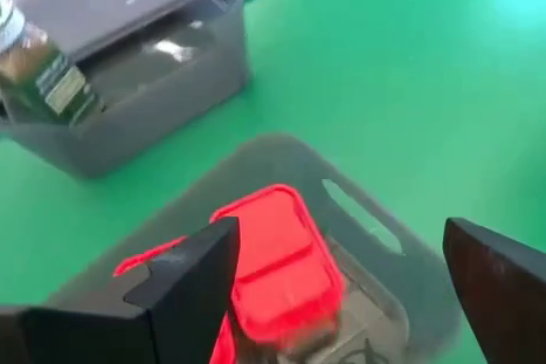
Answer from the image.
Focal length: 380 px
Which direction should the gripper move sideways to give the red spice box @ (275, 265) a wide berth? Right
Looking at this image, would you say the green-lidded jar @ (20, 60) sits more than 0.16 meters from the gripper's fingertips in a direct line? Yes
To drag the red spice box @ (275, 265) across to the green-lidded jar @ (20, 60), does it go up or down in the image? Up
